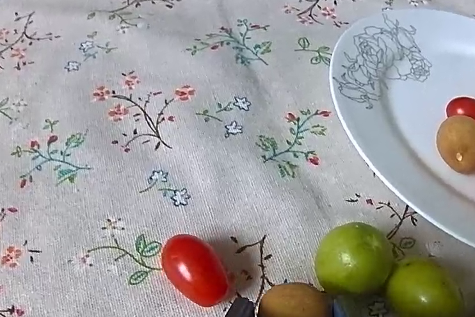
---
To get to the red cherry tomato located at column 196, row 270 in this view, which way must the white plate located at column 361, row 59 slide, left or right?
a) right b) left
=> b) left
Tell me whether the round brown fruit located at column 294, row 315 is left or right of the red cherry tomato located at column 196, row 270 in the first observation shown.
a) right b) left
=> a) right
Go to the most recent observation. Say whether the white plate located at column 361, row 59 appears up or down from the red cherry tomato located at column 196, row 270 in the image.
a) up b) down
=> a) up
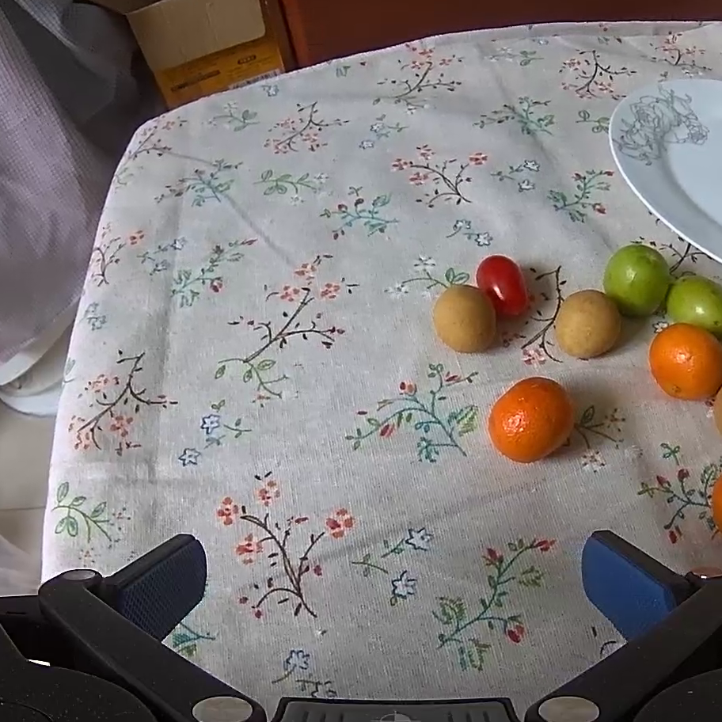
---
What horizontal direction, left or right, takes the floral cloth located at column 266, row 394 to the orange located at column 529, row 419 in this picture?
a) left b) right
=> b) right
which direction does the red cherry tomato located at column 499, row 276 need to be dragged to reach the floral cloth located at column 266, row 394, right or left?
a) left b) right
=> a) left
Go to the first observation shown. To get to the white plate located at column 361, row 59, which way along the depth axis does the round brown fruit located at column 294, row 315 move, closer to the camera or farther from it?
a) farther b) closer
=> a) farther
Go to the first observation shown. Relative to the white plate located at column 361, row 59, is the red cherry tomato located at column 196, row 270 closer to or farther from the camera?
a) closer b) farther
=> a) closer
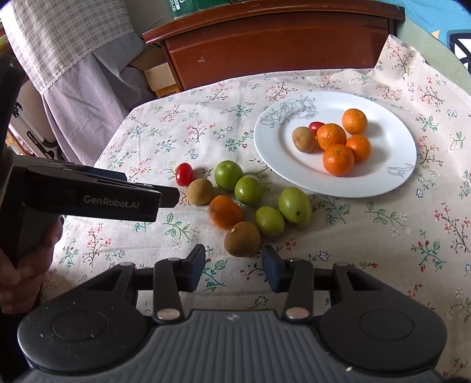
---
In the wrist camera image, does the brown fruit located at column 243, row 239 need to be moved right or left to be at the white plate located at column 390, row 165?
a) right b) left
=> a) right
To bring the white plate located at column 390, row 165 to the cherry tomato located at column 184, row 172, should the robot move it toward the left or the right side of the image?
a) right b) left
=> b) left
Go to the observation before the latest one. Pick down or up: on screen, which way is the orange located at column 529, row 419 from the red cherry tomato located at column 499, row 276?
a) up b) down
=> b) down
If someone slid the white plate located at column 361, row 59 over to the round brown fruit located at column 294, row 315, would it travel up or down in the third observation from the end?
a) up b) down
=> b) down
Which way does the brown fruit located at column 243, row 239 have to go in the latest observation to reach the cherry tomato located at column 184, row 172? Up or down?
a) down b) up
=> b) up
